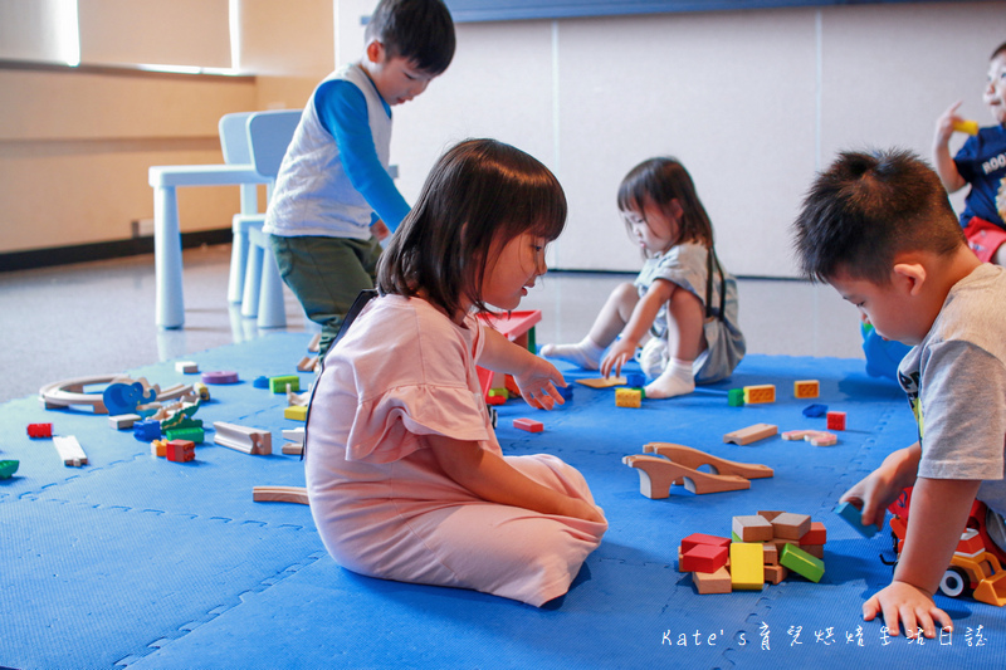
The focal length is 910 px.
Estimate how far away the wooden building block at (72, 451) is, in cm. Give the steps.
Edges: (53, 437), (87, 463)
True size ≈ 7.5 cm
Size in pixels = sqrt((87 - 53)^2 + (463 - 437)^2) = 43 px
Distance from the camera = focal length * true size / size in pixels = 910 * 7.5 / 43 = 158.7 cm
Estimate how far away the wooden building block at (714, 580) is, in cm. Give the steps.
Edges: (692, 580), (731, 580)
True size ≈ 4.5 cm
Size in pixels = 731 - 692 = 39 px
Distance from the camera = focal length * true size / size in pixels = 910 * 4.5 / 39 = 105.0 cm
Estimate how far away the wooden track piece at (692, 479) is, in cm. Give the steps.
Edges: (622, 458), (749, 488)
True size ≈ 19.6 cm
Size in pixels = sqrt((749 - 622)^2 + (488 - 458)^2) = 130 px
Distance from the camera = focal length * true size / size in pixels = 910 * 19.6 / 130 = 137.2 cm
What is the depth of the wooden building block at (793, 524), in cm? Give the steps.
Edges: (770, 522), (811, 522)
True size ≈ 5.0 cm
Size in pixels = 811 - 770 = 41 px
Distance from the camera = focal length * true size / size in pixels = 910 * 5.0 / 41 = 111.0 cm
